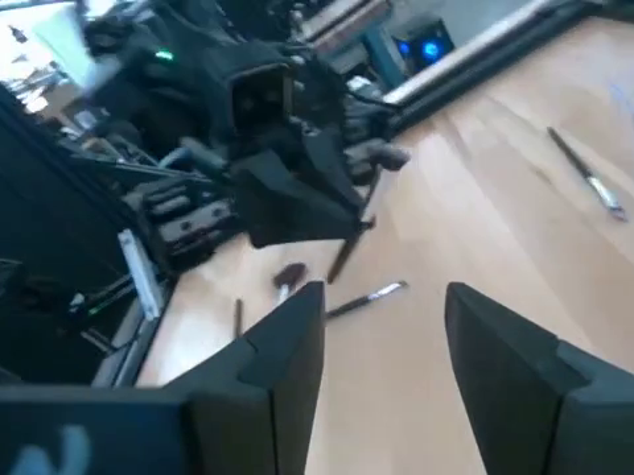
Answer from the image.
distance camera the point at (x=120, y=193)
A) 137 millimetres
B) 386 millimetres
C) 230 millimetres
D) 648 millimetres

D)

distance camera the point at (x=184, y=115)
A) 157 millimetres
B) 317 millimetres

B)

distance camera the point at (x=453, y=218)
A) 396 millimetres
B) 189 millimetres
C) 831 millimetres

A)

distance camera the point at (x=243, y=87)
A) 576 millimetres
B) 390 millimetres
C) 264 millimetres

C)

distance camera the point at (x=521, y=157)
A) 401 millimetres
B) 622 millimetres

A)

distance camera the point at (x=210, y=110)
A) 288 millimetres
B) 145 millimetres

A)

